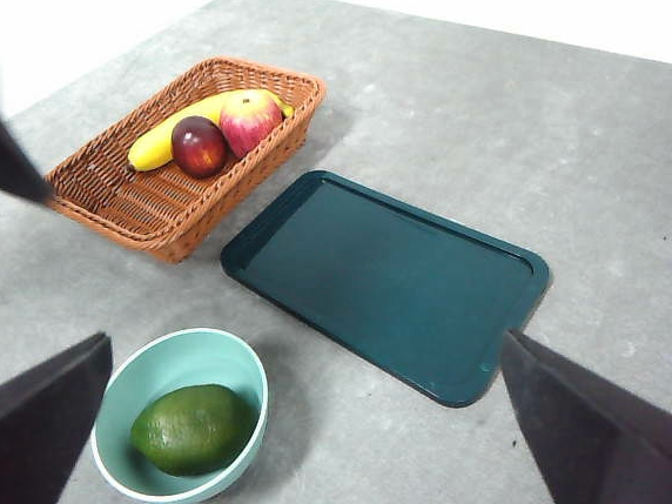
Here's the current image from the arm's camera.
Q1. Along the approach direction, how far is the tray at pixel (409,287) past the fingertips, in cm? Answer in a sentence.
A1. Along the gripper's pointing direction, the tray at pixel (409,287) lies ahead of the fingertips by 30.3 cm.

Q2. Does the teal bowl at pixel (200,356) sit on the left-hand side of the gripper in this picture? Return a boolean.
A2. true

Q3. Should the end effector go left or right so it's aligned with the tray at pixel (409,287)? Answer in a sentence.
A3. To bring the tool in line with the tray at pixel (409,287), nudge it right.

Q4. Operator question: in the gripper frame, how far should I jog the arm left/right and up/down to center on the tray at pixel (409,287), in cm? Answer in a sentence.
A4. To center the tray at pixel (409,287) on the tool axis, the gripper moves 9.0 cm right and 14.8 cm down.

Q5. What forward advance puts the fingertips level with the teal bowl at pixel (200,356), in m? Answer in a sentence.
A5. Only counting the approach direction, the teal bowl at pixel (200,356) is forward of the fingertip plane by 0.236 m.

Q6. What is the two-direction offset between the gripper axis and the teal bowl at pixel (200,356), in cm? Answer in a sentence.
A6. The in-plane displacement from the gripper axis to the teal bowl at pixel (200,356) amounts to 8.1 cm left and 17.1 cm down.

